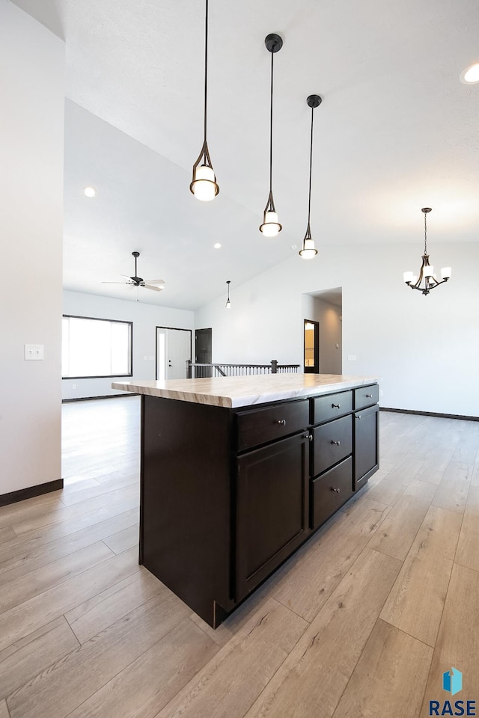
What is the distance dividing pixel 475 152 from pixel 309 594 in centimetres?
383

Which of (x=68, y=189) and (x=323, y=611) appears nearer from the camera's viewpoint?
(x=323, y=611)

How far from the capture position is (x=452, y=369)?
536cm

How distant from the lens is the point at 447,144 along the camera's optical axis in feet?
8.96

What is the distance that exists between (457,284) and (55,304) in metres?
6.13

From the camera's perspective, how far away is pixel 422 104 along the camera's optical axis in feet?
7.75

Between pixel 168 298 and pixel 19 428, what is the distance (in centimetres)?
678

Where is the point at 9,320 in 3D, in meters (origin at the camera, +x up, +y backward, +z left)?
(0.28, -2.19, 1.69)

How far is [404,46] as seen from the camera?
1968 mm

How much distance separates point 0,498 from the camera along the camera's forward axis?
2127mm

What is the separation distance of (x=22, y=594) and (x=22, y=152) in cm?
280

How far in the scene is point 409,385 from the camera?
583 cm

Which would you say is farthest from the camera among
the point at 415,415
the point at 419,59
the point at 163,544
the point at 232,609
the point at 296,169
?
the point at 415,415

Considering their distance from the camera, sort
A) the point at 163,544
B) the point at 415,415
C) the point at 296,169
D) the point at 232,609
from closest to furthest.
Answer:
the point at 232,609 → the point at 163,544 → the point at 296,169 → the point at 415,415

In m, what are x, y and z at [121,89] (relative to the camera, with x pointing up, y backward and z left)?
(2.43, -2.68, 1.06)

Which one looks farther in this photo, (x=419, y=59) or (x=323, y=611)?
(x=419, y=59)

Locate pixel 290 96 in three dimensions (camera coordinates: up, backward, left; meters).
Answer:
(2.19, -2.48, -0.42)

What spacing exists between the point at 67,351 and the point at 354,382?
7134mm

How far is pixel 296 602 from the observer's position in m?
1.31

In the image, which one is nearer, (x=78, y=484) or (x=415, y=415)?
(x=78, y=484)

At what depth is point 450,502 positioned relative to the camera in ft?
7.33

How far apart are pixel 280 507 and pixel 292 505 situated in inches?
4.4

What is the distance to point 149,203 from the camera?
15.7 ft
